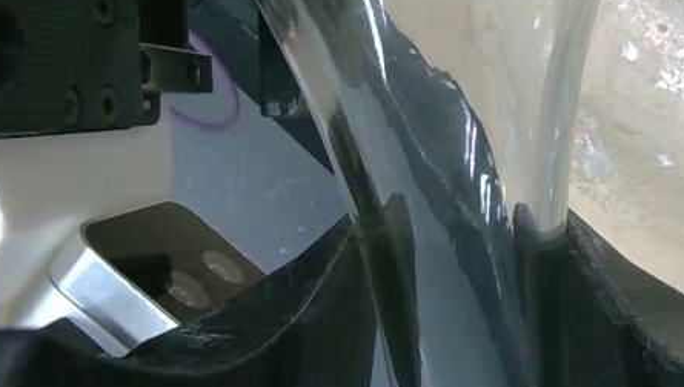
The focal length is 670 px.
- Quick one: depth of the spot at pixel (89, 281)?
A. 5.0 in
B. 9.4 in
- A
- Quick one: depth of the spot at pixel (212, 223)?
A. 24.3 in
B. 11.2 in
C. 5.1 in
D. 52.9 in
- A
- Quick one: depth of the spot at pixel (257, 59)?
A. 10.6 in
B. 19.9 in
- B
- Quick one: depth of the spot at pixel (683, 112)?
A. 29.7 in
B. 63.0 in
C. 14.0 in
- C
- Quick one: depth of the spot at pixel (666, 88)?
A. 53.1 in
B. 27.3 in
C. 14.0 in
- C
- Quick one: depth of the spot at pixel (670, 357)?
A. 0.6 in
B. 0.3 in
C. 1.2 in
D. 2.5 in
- D
